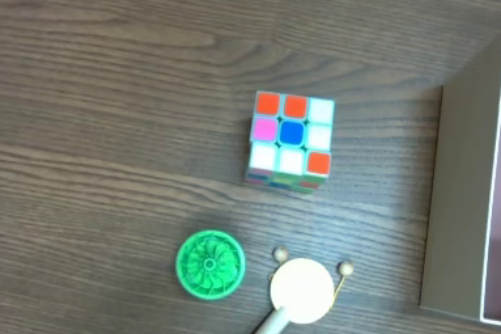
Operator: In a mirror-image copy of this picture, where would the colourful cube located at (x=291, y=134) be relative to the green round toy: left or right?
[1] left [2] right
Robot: 1
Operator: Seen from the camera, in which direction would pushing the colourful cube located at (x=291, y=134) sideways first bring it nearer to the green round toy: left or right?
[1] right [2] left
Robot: 2
